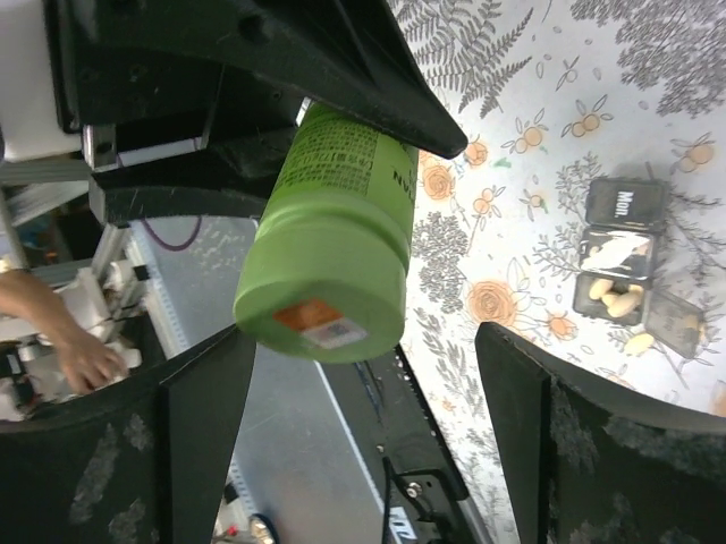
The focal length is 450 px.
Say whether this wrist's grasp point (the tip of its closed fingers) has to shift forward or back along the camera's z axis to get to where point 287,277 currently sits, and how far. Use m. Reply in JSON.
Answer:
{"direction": "back", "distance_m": 0.037}

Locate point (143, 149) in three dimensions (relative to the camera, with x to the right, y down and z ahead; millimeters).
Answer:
(-90, -52, 178)

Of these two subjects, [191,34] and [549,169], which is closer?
[191,34]

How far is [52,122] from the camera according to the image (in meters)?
0.151

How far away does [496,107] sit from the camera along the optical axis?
0.309 meters

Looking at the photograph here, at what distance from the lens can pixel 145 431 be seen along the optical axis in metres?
0.079

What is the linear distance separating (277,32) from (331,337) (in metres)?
0.090

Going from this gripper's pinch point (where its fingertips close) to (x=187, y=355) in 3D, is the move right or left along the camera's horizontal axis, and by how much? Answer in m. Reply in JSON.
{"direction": "left", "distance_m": 0.044}

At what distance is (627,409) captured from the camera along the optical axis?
0.246ft

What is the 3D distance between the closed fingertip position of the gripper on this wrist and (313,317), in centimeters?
2.9

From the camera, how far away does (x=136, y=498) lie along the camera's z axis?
0.076 m

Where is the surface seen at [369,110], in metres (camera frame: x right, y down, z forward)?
(0.001, -0.055, 0.146)

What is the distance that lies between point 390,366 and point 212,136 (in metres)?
0.304

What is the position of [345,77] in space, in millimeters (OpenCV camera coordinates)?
(-7, -63, 139)

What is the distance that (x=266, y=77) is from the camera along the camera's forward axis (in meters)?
0.137

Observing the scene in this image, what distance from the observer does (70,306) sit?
99.5 cm

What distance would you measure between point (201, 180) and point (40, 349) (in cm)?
102.5

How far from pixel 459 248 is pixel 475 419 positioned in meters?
0.151

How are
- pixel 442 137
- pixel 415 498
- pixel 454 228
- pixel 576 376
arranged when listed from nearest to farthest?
pixel 576 376
pixel 442 137
pixel 454 228
pixel 415 498

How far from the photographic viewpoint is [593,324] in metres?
0.298

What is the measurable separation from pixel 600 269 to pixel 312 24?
21.2 centimetres

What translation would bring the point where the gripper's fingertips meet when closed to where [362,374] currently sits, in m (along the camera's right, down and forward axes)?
(-0.004, 0.084, 0.320)

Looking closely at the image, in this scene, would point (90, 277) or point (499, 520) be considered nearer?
point (499, 520)

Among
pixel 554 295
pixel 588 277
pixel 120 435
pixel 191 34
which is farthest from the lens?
pixel 554 295

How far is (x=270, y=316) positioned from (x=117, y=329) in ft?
3.497

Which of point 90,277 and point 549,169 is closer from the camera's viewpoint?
point 549,169

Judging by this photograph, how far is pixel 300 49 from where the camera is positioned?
0.132 m
